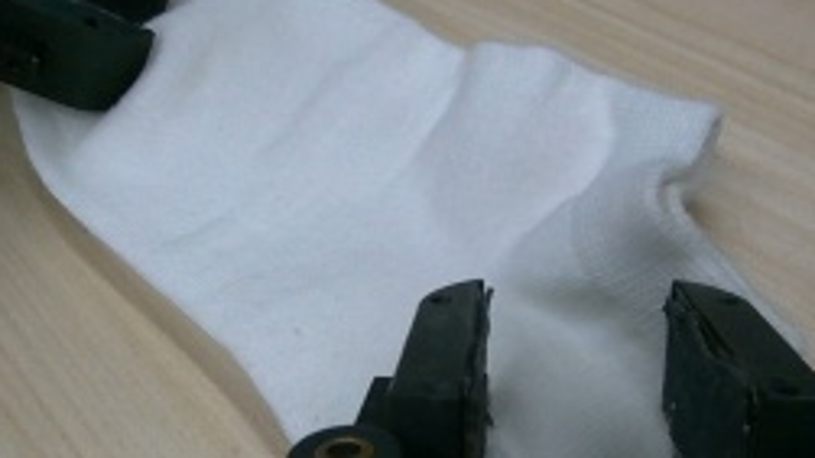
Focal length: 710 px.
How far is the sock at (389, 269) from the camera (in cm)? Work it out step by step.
Actual size ≈ 8.1 cm
Endpoints: (260, 391), (598, 73)
Size in the image = √((598 − 260)² + (391 − 73)²) = 464 px
Depth = focal length × actual size ÷ size in the image = 710 × 8.1 ÷ 464 = 12.4 cm
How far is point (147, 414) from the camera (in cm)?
12.9
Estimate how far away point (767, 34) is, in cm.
15.4
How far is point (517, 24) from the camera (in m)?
0.167
